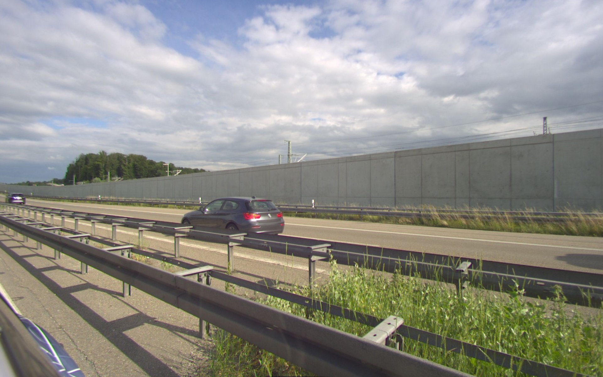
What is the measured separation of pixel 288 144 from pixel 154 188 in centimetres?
2543

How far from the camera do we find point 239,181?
126ft

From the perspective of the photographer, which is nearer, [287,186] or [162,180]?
[287,186]

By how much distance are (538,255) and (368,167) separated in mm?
19152

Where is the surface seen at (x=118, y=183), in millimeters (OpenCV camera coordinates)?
(-33594, -649, 59124)

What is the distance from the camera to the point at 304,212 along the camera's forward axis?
7.73 m

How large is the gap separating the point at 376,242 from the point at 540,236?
772 centimetres

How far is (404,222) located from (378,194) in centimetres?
760

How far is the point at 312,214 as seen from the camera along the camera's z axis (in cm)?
764

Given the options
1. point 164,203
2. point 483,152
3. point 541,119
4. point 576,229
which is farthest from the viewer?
point 541,119

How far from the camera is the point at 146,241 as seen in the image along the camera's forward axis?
33.1 feet

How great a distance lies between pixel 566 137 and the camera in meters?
18.5

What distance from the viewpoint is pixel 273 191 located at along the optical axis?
34630 mm

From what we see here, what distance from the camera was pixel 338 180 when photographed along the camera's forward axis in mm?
29019

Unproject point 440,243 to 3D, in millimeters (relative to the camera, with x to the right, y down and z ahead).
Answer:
(4710, 1760, 10244)

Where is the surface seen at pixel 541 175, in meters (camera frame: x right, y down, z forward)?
(14.99, -0.70, 19.23)

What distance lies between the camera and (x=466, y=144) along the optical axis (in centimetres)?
2200

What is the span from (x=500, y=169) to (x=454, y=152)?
10.2 ft

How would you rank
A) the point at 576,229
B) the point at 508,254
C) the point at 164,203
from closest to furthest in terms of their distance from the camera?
the point at 508,254
the point at 576,229
the point at 164,203

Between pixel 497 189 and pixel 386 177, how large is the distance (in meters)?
7.84

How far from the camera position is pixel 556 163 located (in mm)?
18746

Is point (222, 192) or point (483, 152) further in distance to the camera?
point (222, 192)
